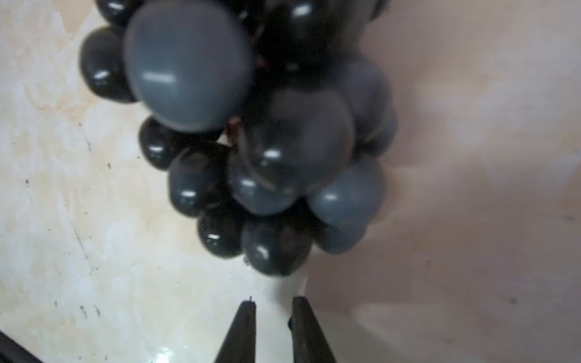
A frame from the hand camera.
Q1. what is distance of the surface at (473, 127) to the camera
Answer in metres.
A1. 0.078 m

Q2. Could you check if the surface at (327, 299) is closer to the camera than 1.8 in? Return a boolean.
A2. false

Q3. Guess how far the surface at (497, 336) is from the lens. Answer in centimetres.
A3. 8.3 cm

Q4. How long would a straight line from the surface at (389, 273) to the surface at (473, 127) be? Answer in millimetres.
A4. 47 mm

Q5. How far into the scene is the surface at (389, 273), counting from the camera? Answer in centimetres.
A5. 9.2 cm

